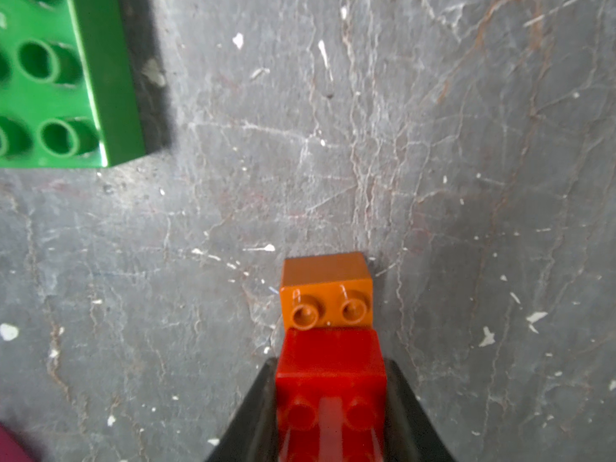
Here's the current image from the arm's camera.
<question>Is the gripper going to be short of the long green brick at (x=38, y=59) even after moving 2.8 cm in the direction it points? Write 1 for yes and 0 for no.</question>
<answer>0</answer>
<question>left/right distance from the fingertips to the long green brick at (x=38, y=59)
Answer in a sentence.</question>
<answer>The sideways correction needed to align the end effector with the long green brick at (x=38, y=59) is 7.1 cm to the left.</answer>
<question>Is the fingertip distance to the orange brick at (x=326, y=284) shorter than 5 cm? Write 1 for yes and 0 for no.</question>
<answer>1</answer>
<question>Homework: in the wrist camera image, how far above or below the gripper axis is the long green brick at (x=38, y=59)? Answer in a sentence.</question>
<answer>In the gripper's frame, the long green brick at (x=38, y=59) sits relative to its pointing line, up or down, at 8.8 cm up.</answer>
